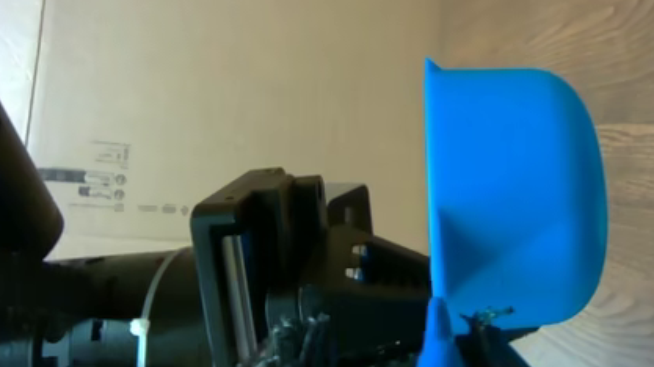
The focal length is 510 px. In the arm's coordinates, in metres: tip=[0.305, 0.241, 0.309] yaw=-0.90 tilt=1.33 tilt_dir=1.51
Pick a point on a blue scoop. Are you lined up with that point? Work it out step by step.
Blue scoop: at (508, 193)
Spot straight below the gripper: right of the image
Offset right in the image ≈ -0.012 m
Offset up in the image ≈ 0.034 m
Image right, in the arm's axes = (cos(yaw), sin(yaw)) = (cos(-0.90), sin(-0.90)) = (0.622, -0.783)
Image up, in the arm's axes = (-sin(yaw), cos(yaw)) = (0.783, 0.622)
Move = offset right × image right + offset up × image up = -0.012 × (0.622, -0.783) + 0.034 × (0.783, 0.622) = (0.019, 0.031) m
New position = tip + move = (0.305, 0.241) + (0.019, 0.031) = (0.324, 0.272) m
Distance to move = √(0.019² + 0.031²) = 0.036 m
Lined up (within 0.02 m)? 0.036 ≥ 0.02, so no
